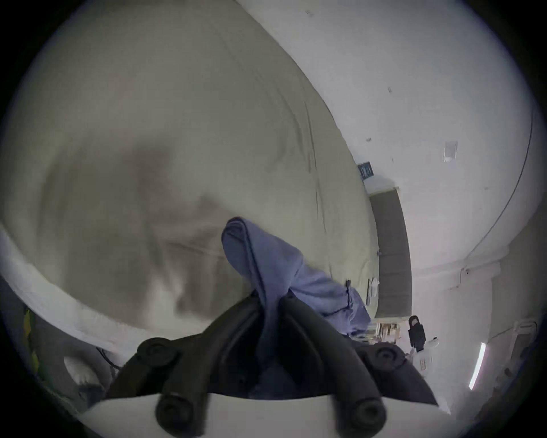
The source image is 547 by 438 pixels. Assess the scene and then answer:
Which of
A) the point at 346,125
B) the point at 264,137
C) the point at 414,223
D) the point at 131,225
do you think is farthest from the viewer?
the point at 414,223

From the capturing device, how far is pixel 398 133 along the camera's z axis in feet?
2.864

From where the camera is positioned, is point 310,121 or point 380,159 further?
point 380,159

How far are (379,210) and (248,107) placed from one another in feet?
4.812

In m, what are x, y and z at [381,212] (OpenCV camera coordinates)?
(0.971, -0.065, 1.258)

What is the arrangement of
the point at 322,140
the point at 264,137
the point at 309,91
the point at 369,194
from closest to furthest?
the point at 264,137, the point at 322,140, the point at 309,91, the point at 369,194

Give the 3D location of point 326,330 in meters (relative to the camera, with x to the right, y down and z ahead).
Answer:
(0.024, 0.051, 0.060)

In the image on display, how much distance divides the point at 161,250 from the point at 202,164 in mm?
96

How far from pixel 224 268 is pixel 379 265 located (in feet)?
4.202

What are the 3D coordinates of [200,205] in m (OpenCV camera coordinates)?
(-0.072, -0.014, 0.149)

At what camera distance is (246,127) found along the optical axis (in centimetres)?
21.4

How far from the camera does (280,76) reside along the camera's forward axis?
0.368 meters

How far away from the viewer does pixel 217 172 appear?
169 millimetres

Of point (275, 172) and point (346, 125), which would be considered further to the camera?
point (346, 125)

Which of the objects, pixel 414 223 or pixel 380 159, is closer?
pixel 380 159

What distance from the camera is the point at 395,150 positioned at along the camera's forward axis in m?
0.999

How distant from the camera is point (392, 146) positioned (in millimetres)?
988

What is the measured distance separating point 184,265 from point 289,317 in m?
0.105

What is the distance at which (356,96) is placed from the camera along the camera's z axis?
75.7 centimetres

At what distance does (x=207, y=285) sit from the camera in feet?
0.466

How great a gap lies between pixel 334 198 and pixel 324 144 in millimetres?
207

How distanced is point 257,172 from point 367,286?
0.942 metres

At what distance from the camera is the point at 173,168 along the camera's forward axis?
5.10 inches
